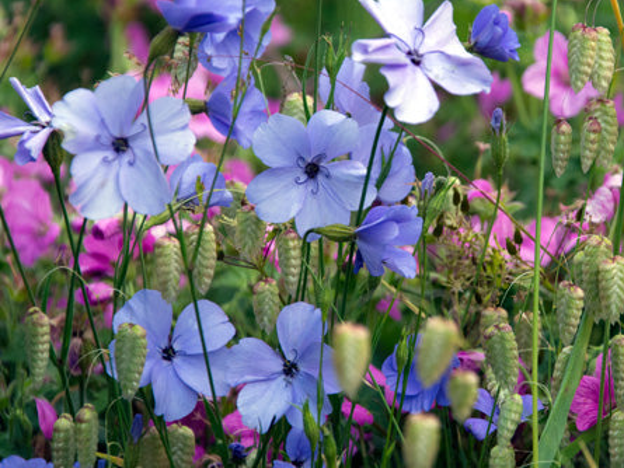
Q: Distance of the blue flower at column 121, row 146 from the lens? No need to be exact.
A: 30 centimetres
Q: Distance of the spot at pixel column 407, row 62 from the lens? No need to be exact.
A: 29 centimetres
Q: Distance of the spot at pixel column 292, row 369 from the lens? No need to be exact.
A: 32 centimetres
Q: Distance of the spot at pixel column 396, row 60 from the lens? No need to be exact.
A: 29 centimetres
